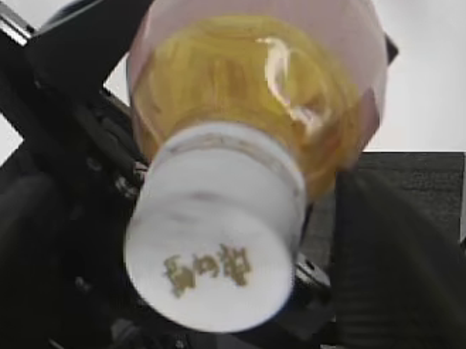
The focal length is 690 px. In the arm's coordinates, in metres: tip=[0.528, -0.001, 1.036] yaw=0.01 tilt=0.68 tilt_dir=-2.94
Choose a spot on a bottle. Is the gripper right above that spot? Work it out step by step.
Bottle: pixel (258, 61)
Going straight down, the gripper lands at: (196, 224)
Error right in the image ≈ -0.007 m (measured in the arm's xy plane; from this camera angle, the point appears right of the landing spot)
Error up in the image ≈ 0.017 m
Image right, in the arm's axes = (cos(yaw), sin(yaw)) = (cos(0.01), sin(0.01)) = (1.000, 0.010)
Image up, in the arm's axes = (-sin(yaw), cos(yaw)) = (-0.010, 1.000)
Move = error right · image right + error up · image up = -0.007 · (1.000, 0.010) + 0.017 · (-0.010, 1.000) = (-0.007, 0.017) m
Target = tip + move = (0.528, -0.001) + (-0.007, 0.017) = (0.521, 0.016) m
Length of the move = √((-0.007)² + 0.017²) = 0.018 m
Lined up (within 0.02 m)? 0.018 < 0.02, so yes
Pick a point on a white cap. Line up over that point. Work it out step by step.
White cap: pixel (214, 231)
Going straight down, the gripper lands at: (196, 224)
Error right in the image ≈ 0.008 m
Error up in the image ≈ 0.008 m
Image right, in the arm's axes = (cos(yaw), sin(yaw)) = (cos(0.01), sin(0.01)) = (1.000, 0.010)
Image up, in the arm's axes = (-sin(yaw), cos(yaw)) = (-0.010, 1.000)
Move = error right · image right + error up · image up = 0.008 · (1.000, 0.010) + 0.008 · (-0.010, 1.000) = (0.008, 0.008) m
Target = tip + move = (0.528, -0.001) + (0.008, 0.008) = (0.536, 0.007) m
Length of the move = √(0.008² + 0.008²) = 0.011 m
Lined up to begin with (within 0.02 m)? 0.011 < 0.02, so yes
